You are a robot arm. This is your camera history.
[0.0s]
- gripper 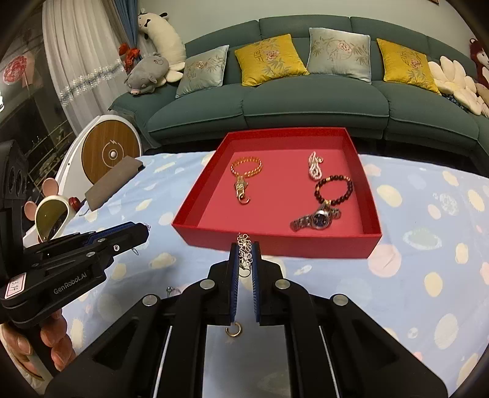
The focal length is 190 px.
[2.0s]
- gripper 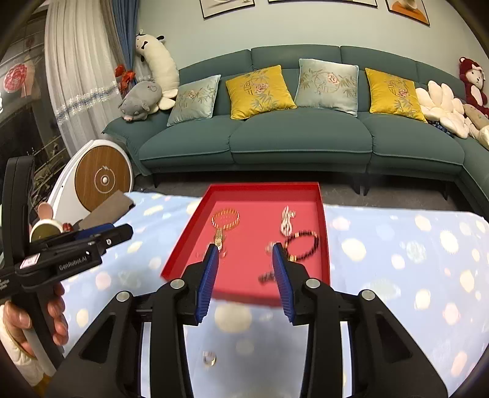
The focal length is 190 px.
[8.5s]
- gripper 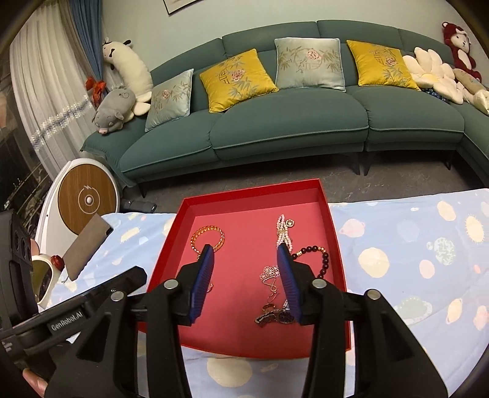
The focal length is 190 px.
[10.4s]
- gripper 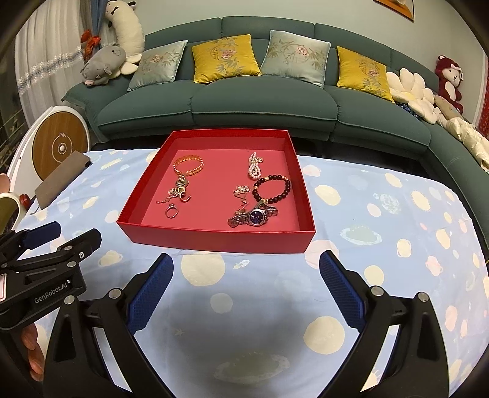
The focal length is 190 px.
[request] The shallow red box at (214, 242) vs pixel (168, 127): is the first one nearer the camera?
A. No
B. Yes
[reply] B.
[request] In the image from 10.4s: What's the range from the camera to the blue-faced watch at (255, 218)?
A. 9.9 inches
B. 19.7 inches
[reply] A.
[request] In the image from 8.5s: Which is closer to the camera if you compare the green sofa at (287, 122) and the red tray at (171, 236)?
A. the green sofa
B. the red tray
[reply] B.
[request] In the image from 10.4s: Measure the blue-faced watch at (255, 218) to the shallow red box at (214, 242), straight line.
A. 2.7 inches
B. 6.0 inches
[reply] A.
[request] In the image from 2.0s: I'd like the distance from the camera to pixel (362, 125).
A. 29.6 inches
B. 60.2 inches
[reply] A.
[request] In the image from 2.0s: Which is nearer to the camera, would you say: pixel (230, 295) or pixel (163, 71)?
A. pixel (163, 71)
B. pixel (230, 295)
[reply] B.
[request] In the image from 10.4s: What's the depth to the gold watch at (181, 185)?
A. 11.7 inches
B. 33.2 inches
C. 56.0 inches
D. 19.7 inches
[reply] A.
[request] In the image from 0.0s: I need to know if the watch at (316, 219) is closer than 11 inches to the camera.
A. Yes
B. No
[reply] A.
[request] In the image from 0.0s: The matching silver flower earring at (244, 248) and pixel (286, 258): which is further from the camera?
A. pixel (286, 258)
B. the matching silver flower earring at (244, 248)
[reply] A.
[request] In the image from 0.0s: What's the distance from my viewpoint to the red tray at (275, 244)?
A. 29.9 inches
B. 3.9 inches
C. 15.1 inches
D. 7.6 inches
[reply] D.
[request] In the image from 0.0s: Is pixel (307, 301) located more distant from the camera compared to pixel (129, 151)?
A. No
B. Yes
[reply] A.
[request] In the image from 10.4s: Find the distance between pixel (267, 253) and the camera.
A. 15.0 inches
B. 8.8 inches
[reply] B.
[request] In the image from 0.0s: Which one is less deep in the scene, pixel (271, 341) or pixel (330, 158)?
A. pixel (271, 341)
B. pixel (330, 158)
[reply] A.
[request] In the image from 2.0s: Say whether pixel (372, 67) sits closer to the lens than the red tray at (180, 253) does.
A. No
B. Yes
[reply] A.
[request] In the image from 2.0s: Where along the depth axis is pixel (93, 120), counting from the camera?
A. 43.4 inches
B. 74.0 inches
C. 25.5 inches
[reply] A.
